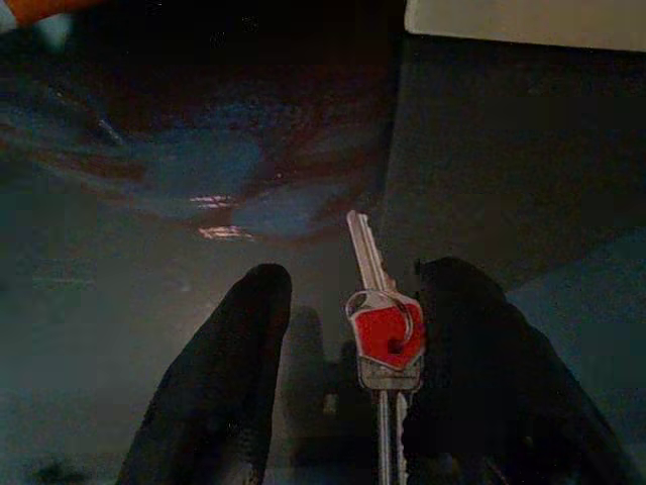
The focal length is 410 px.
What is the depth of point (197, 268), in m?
0.15
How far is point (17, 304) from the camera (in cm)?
14.5
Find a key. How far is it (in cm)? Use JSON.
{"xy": [389, 371], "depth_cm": 9.6}
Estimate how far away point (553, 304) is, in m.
0.14
